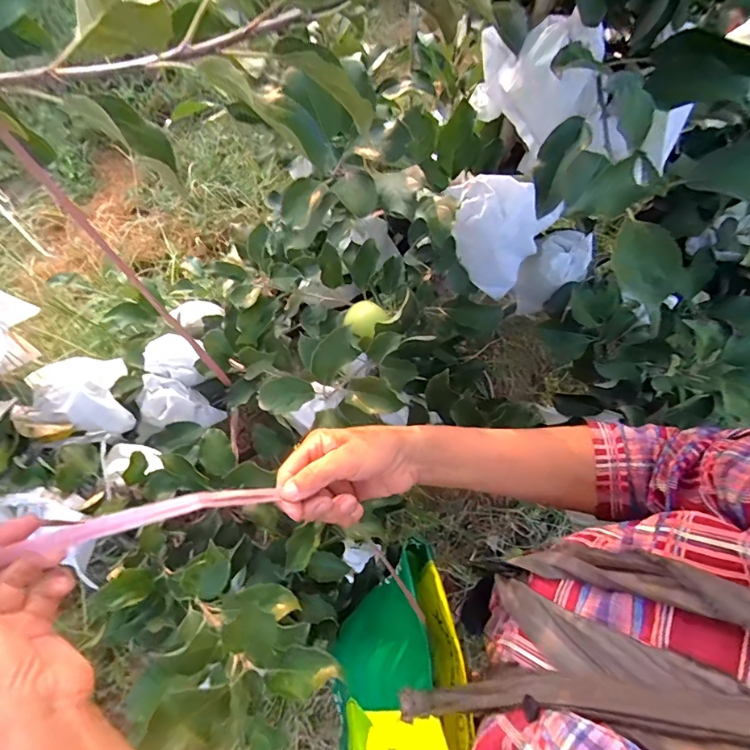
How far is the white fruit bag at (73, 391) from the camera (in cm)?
60.7
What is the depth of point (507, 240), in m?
0.479
